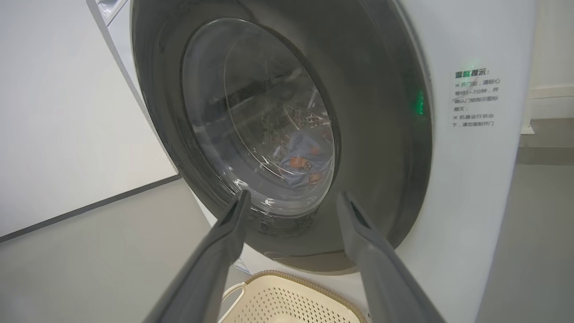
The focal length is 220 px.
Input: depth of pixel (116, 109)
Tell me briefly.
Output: 130.8 cm or so.
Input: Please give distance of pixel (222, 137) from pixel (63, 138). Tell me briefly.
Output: Estimated: 147.2 cm.
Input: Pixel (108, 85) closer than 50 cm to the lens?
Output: no
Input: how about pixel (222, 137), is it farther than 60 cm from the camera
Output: no
